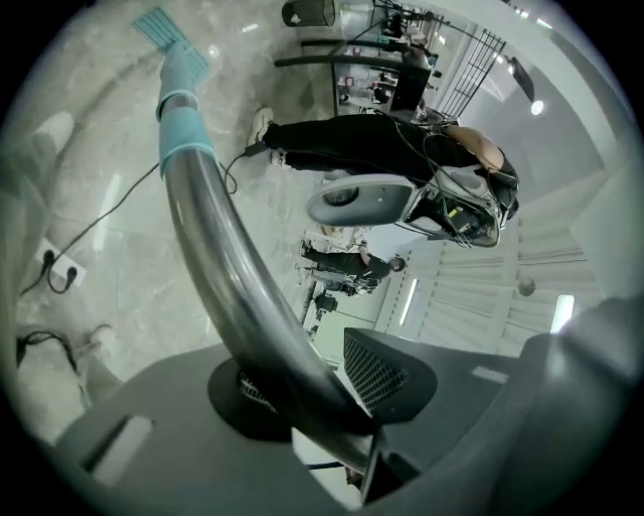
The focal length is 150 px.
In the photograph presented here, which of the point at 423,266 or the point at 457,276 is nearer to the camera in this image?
the point at 457,276

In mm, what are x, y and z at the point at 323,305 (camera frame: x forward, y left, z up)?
(4744, -60, -1610)

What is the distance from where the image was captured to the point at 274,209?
1.23 m

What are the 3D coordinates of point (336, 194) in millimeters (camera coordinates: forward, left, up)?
(680, -70, 290)

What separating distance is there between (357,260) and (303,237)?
0.93m

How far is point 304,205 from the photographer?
1.93 metres

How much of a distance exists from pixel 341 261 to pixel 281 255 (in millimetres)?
1074

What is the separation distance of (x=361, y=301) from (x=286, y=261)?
3.60m

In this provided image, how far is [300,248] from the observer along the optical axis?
2.37 m

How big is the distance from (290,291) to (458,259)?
3230 millimetres

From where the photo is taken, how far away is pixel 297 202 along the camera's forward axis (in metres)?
1.65

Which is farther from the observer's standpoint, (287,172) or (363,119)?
(287,172)

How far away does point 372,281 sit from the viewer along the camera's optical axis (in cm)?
255.3

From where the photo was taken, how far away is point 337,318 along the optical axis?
4.83 meters

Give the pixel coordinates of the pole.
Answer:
[216,243]

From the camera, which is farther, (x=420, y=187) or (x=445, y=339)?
(x=445, y=339)

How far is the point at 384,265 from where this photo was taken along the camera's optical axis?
96.06 inches

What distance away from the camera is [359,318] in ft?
15.54

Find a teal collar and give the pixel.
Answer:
(186, 132)
